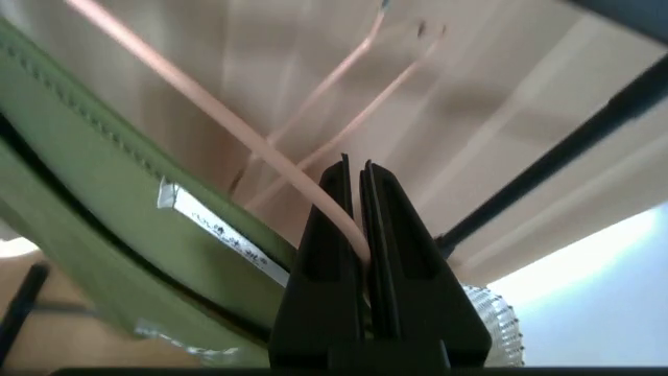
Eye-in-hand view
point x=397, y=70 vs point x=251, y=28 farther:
point x=397, y=70
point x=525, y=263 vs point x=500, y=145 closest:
point x=500, y=145
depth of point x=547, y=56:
0.498 m
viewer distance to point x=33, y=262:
0.941 m
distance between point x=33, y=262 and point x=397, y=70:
1.104 m
